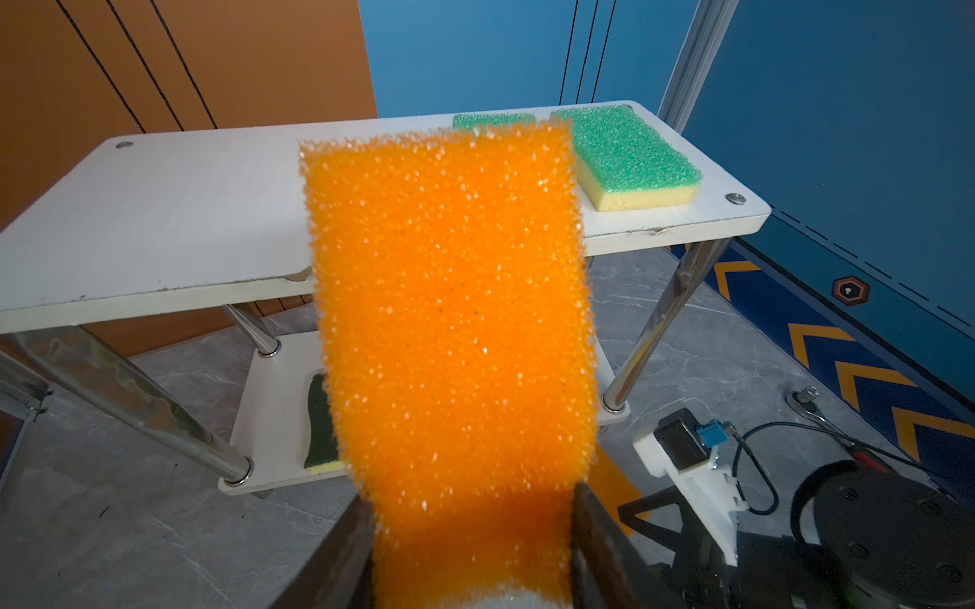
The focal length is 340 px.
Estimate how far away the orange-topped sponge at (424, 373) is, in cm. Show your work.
Actual size ≈ 6.6 cm
Endpoints: (327, 384), (593, 355)
Size in pixels = sqrt((593 - 327)^2 + (384 - 355)^2) = 268 px
Depth = focal length * actual size / size in pixels = 340 * 6.6 / 268 = 8.4 cm
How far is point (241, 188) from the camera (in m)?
0.249
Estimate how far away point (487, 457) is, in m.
0.081
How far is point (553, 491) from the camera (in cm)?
8.3
